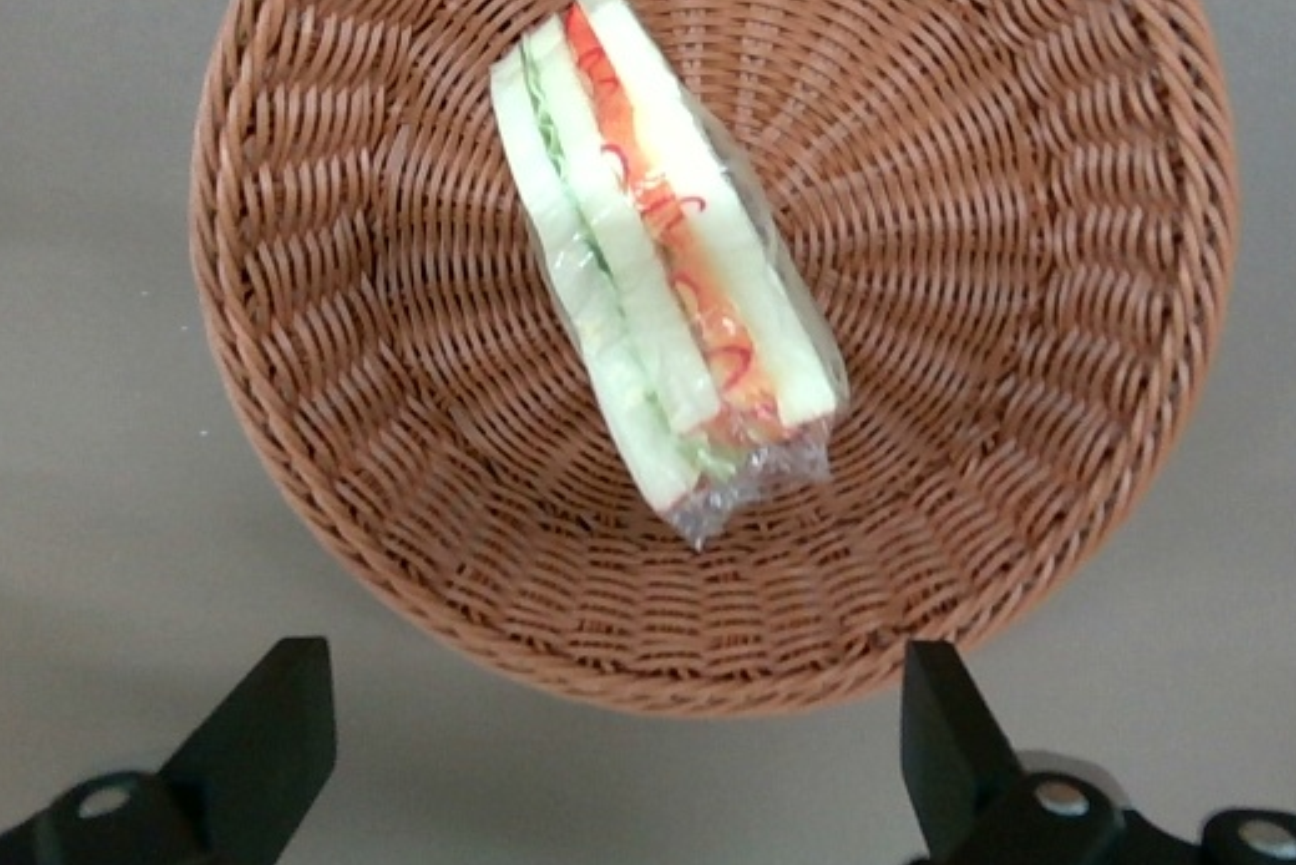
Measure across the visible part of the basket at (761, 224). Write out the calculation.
True size ≈ 28.8 cm
Opposite edges: (193, 224), (1234, 224)
Size in the image = 1234 − 193 = 1041 px
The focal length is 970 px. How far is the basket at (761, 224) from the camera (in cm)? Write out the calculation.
Distance from the camera = focal length × true size ÷ size in the image = 970 × 28.8 ÷ 1041 = 26.8 cm
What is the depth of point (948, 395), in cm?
32.2
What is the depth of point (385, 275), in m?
0.317
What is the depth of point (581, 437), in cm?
32.9
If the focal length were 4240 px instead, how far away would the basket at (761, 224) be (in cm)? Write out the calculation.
Distance from the camera = focal length × true size ÷ size in the image = 4240 × 28.8 ÷ 1041 = 117.3 cm
